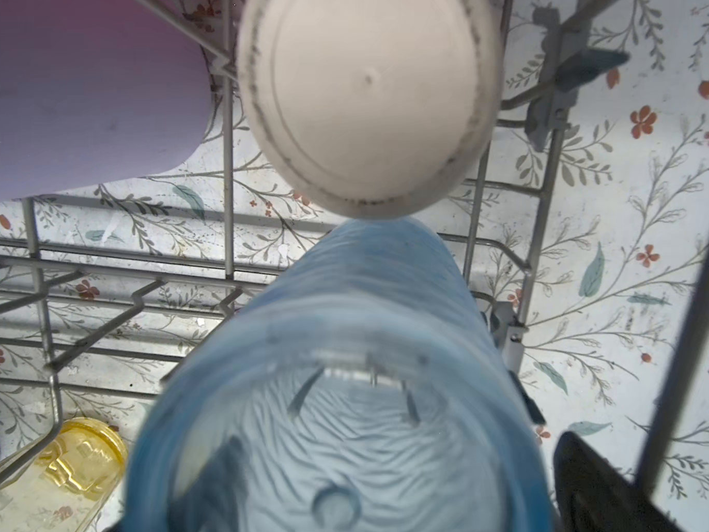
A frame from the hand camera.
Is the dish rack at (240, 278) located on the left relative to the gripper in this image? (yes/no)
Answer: Yes
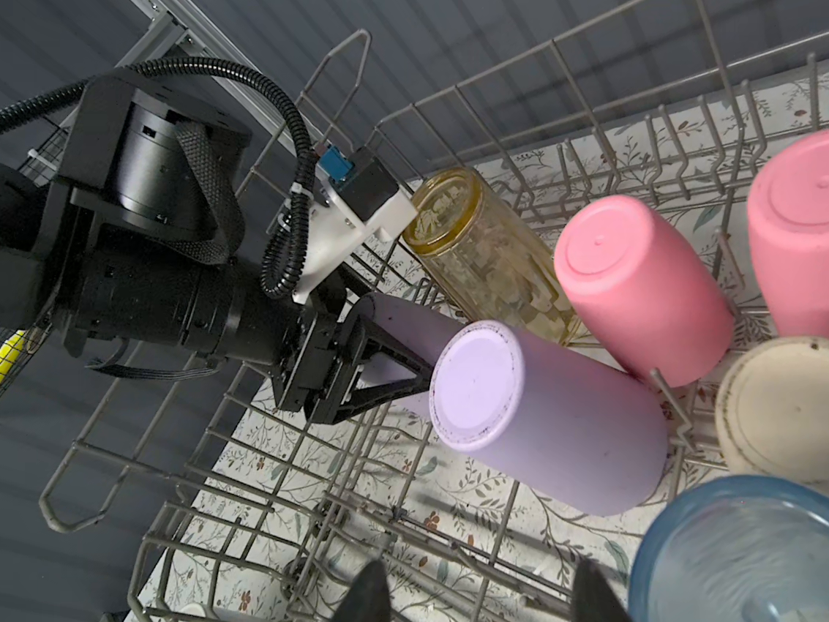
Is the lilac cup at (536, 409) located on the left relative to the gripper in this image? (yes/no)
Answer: No
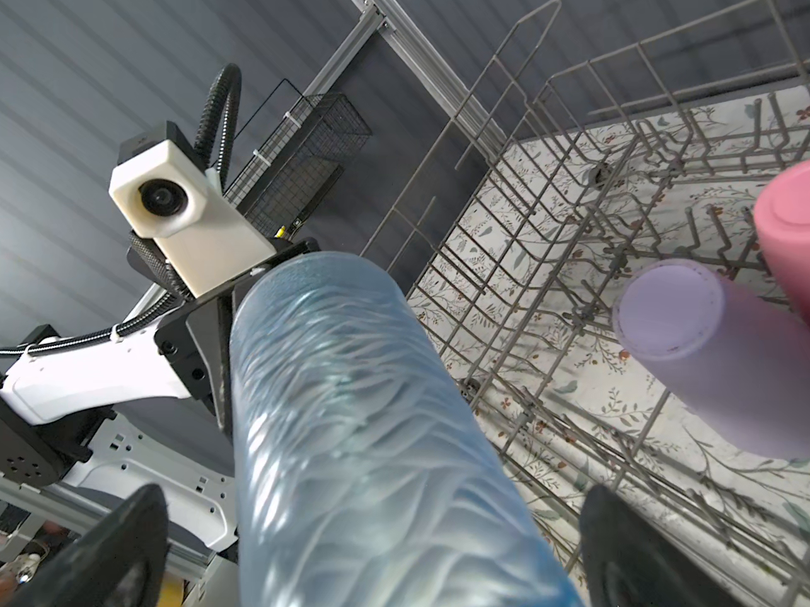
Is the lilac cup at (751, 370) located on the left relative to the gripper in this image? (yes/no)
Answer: No
